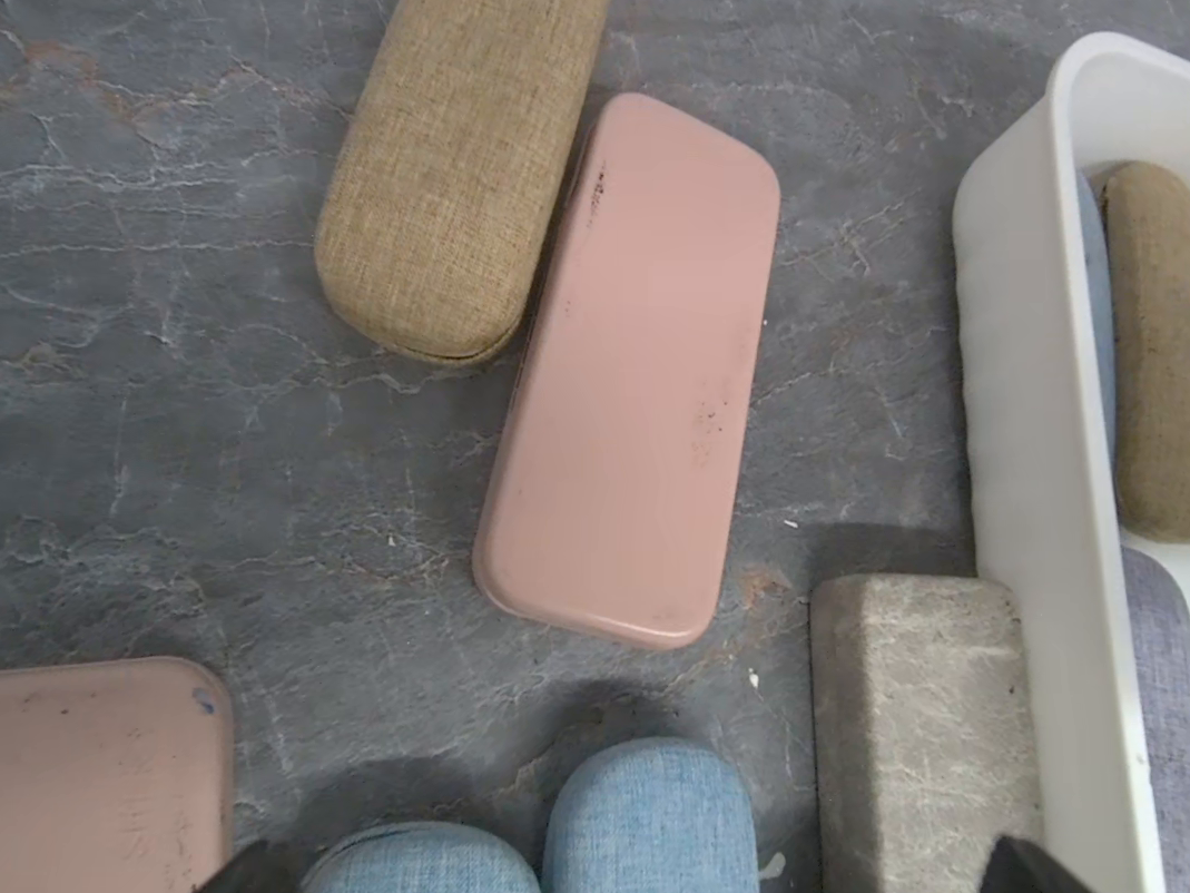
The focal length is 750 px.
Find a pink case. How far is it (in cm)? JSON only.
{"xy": [619, 455], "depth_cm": 21.5}
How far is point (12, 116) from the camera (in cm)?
20.2
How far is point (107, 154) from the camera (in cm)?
20.8
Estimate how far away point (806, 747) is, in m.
0.251
